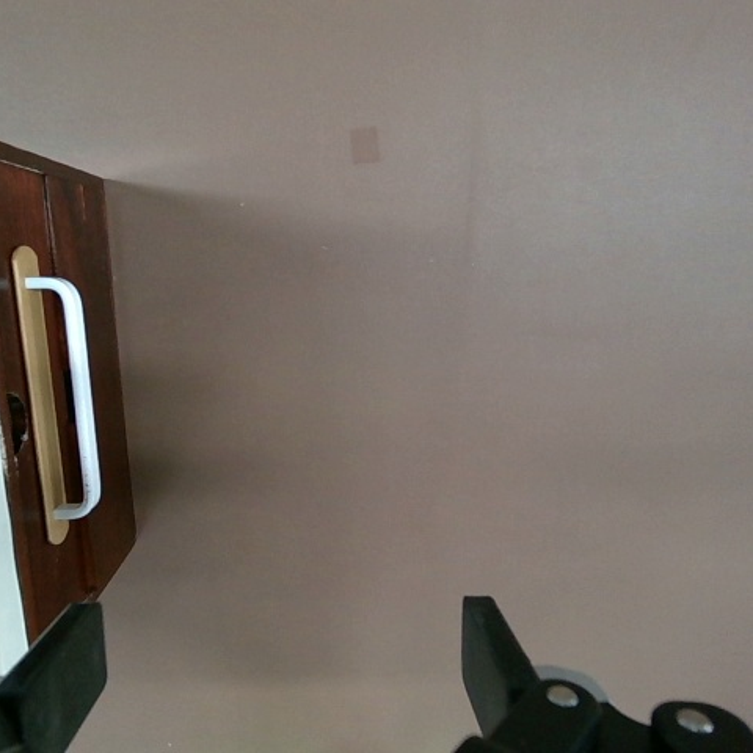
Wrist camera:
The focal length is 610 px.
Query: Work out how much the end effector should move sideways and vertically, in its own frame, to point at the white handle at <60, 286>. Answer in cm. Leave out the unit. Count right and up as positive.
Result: (-16.0, 7.7)
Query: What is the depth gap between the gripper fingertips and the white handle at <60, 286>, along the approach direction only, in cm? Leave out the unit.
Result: 25.1
